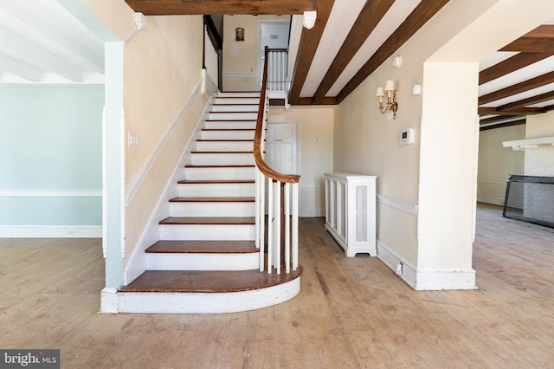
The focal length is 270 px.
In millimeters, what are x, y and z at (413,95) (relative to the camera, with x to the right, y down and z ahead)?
(1346, -876, 2652)

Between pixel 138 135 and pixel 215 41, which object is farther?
pixel 215 41

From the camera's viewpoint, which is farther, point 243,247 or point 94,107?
point 94,107

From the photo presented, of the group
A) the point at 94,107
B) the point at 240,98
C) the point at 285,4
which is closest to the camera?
the point at 285,4

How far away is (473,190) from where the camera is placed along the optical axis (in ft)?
8.29

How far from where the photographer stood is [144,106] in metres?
2.37

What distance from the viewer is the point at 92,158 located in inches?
164

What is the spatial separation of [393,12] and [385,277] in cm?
253

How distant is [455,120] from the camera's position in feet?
8.18

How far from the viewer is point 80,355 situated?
1.60 metres

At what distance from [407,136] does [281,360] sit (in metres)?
2.29

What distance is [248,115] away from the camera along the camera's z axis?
455 centimetres

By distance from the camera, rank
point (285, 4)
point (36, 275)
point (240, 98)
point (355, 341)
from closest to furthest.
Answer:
point (355, 341) < point (285, 4) < point (36, 275) < point (240, 98)

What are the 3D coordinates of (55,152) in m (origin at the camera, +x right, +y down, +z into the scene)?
(-3.41, -0.49, 4.14)

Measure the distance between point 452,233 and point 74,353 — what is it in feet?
10.1

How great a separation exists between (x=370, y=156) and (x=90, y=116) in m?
4.25

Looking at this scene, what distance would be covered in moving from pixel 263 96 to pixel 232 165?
97 centimetres

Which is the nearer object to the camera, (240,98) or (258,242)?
(258,242)

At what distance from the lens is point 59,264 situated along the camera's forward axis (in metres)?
3.06

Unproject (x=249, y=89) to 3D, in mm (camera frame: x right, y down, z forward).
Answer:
(-701, -2439, 6910)

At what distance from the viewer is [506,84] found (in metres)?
4.16

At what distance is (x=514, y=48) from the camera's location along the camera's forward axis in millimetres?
2641

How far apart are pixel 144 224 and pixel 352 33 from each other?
273 centimetres
